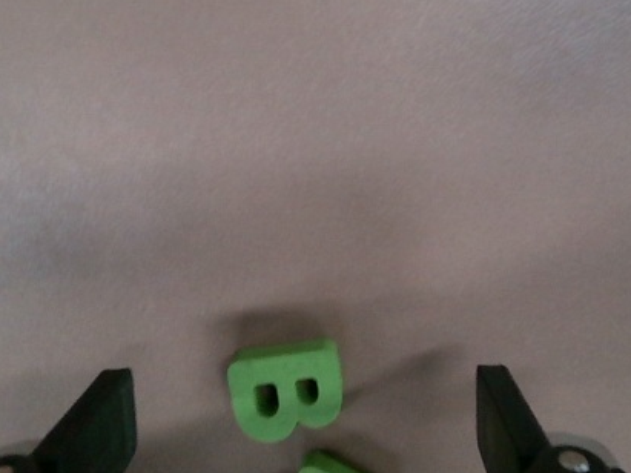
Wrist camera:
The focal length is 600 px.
Left/right offset of the green letter at pixel (284, 386) with respect to the end effector, in mm? left by 6 mm
